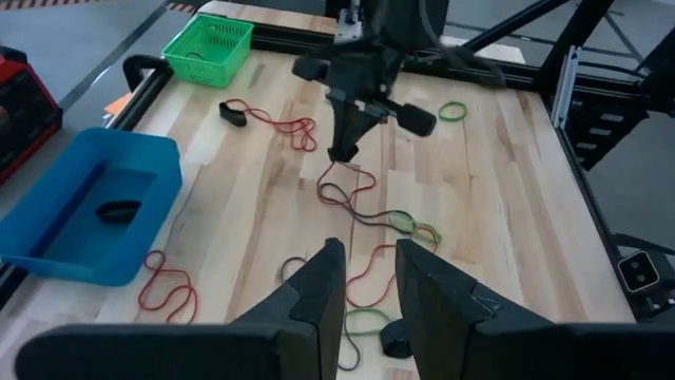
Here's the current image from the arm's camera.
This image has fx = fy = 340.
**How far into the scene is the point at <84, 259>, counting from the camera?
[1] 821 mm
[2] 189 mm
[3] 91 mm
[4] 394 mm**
4

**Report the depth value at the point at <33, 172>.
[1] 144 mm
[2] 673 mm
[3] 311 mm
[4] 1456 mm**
4

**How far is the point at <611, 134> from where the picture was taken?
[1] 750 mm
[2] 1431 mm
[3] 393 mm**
1

